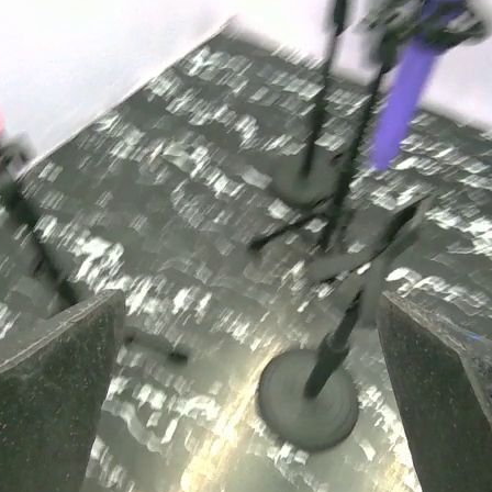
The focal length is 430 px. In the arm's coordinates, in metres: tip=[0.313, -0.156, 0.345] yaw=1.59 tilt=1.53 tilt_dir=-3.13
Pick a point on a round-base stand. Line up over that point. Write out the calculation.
Round-base stand: at (315, 424)
Where the gripper would land: (228, 475)
Gap right in the image ≈ 0.088 m
Gap up in the image ≈ 0.049 m
Image right, in the arm's axes = (cos(yaw), sin(yaw)) = (cos(1.59), sin(1.59)) = (-0.019, 1.000)
Image up, in the arm's axes = (-sin(yaw), cos(yaw)) = (-1.000, -0.019)
Move = gap right × image right + gap up × image up = 0.088 × (-0.019, 1.000) + 0.049 × (-1.000, -0.019) = (-0.051, 0.087) m
Goal = tip + move = (0.313, -0.156) + (-0.051, 0.087) = (0.262, -0.069) m
Length of the move = √((-0.051)² + 0.087²) = 0.101 m
Lined up already (within 0.02 m)? 0.101 ≥ 0.02, so no
